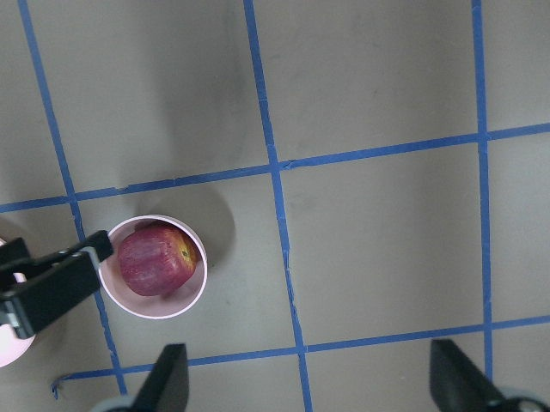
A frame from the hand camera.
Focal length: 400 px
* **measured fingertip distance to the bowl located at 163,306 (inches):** 13
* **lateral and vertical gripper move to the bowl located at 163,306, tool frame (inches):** left by 6 and down by 4
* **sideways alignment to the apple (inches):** left by 6
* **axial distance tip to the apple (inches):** 10
